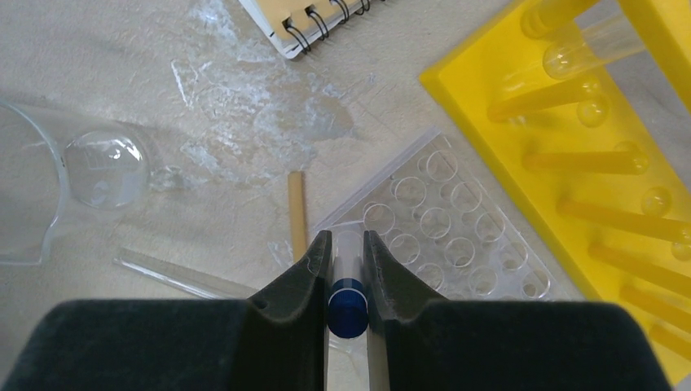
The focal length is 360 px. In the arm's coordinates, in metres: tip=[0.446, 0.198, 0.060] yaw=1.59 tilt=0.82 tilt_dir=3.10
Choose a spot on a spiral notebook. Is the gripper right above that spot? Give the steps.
Spiral notebook: at (296, 22)
Where the gripper would land: (343, 222)
Error right in the image ~ -0.023 m
Error up in the image ~ 0.099 m
Image right, in the arm's axes = (cos(yaw), sin(yaw)) = (cos(1.59), sin(1.59)) = (-0.019, 1.000)
Image up, in the arm's axes = (-sin(yaw), cos(yaw)) = (-1.000, -0.019)
Move = error right * image right + error up * image up = -0.023 * (-0.019, 1.000) + 0.099 * (-1.000, -0.019) = (-0.099, -0.025) m
New position = tip + move = (0.446, 0.198) + (-0.099, -0.025) = (0.347, 0.173) m
Distance to move = sqrt((-0.099)**2 + (-0.025)**2) = 0.102 m
Lined up (within 0.02 m)? 0.102 >= 0.02, so no
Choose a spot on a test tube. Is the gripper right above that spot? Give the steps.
Test tube: at (346, 318)
Where the gripper would land: (343, 222)
Error right in the image ~ -0.003 m
Error up in the image ~ -0.015 m
Image right, in the arm's axes = (cos(yaw), sin(yaw)) = (cos(1.59), sin(1.59)) = (-0.019, 1.000)
Image up, in the arm's axes = (-sin(yaw), cos(yaw)) = (-1.000, -0.019)
Move = error right * image right + error up * image up = -0.003 * (-0.019, 1.000) + (-0.015) * (-1.000, -0.019) = (0.015, -0.003) m
New position = tip + move = (0.446, 0.198) + (0.015, -0.003) = (0.461, 0.195) m
Distance to move = sqrt(0.015**2 + (-0.003)**2) = 0.015 m
Lined up (within 0.02 m)? 0.015 < 0.02, so yes
